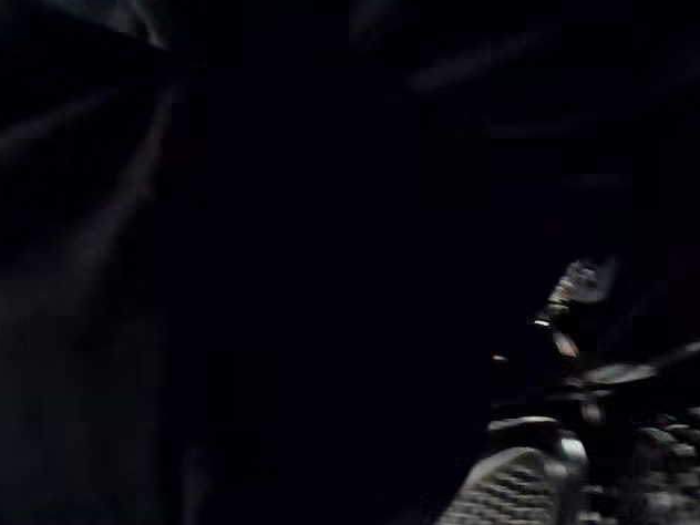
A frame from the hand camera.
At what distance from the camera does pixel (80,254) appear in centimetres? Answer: Around 5.8cm.
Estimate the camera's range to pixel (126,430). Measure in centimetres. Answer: 5.4cm or so.
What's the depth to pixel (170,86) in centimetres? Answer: The camera is 6.4cm from pixel (170,86).
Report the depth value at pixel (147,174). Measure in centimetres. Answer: Looks like 6.4cm.
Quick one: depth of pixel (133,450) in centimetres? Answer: The depth is 5.3cm.
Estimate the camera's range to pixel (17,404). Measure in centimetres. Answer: It's 5.2cm away.
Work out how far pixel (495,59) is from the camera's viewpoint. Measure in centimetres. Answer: Estimated at 5.2cm.
